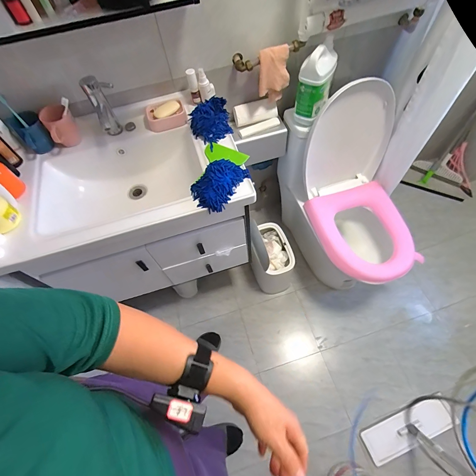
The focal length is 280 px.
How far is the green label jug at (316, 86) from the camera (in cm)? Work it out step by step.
Opposite edges: (328, 35), (304, 126)
True span ~ 30.6 cm
Span in pixels = sqrt((328 - 304)**2 + (126 - 35)**2) = 94 px
Distance from the camera = focal length * true span / span in pixels = 280 * 30.6 / 94 = 91.1 cm
